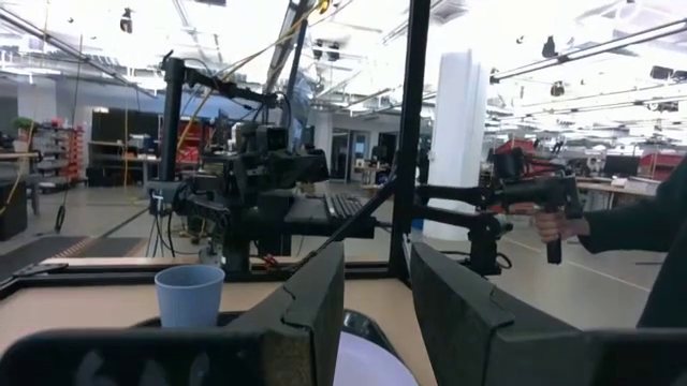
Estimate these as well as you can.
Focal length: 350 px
Comparing how far the cup @ <189, 296> and pixel <322, 73> are from the camera, the nearer is the cup @ <189, 296>.
From where the picture was taken, pixel <66, 25> is about 5.1 meters away.
The straight-line distance between pixel <449, 135> and the cup @ <189, 296> is 4.6 meters.
